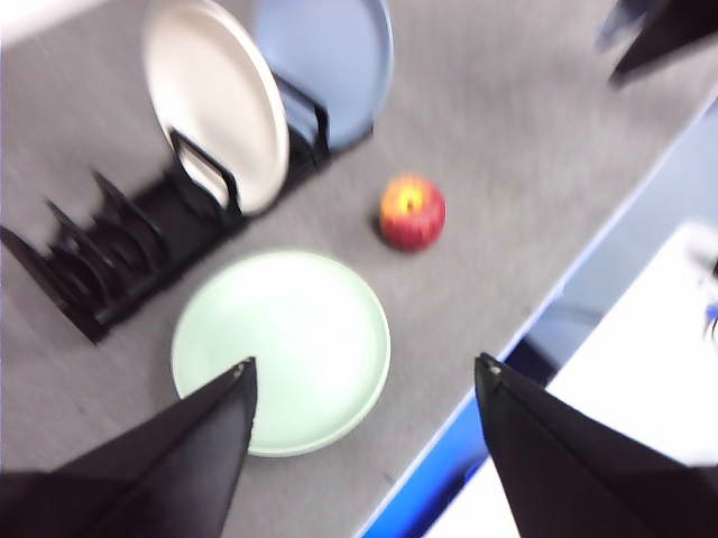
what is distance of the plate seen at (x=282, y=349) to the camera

49.7 cm

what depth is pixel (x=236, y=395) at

11.1 cm

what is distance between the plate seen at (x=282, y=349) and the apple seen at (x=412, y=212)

19.1 cm

